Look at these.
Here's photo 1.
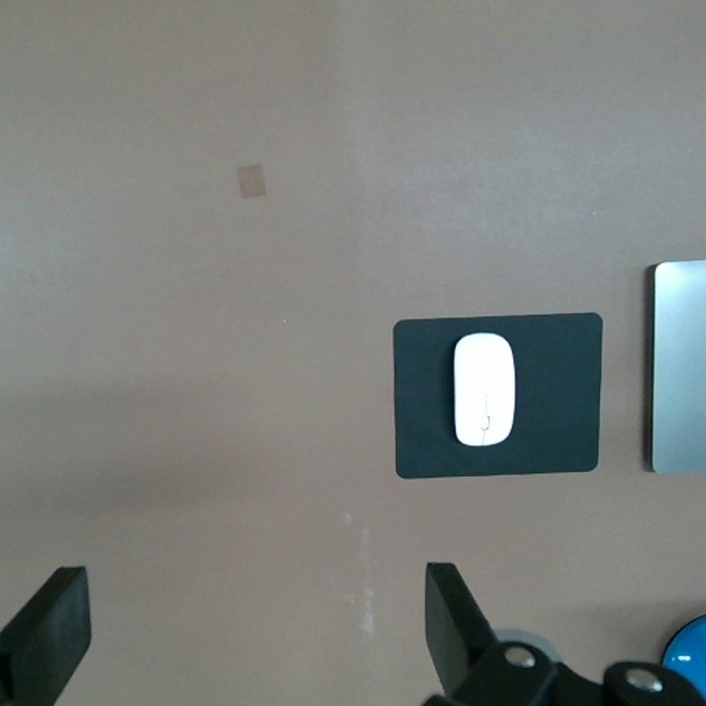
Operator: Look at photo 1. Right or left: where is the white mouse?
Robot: right
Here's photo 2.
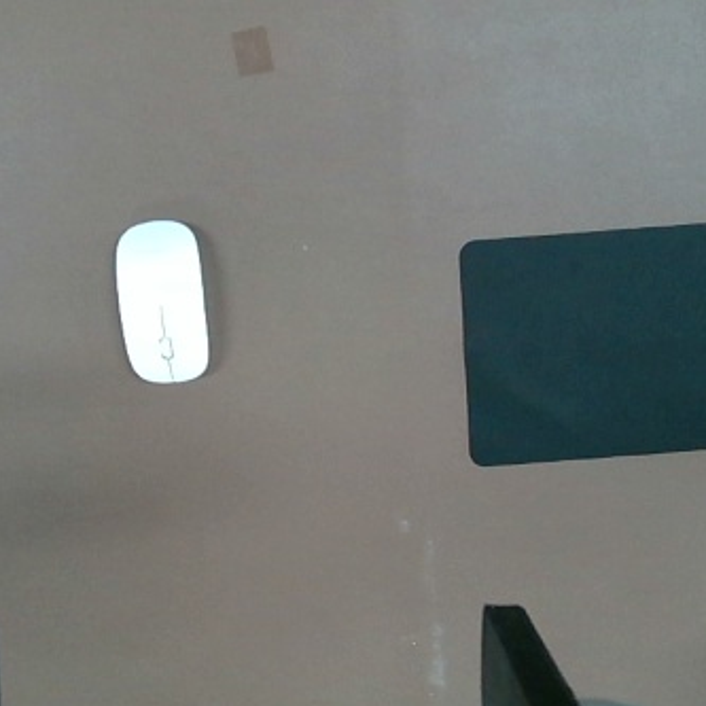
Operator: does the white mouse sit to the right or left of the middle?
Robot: left
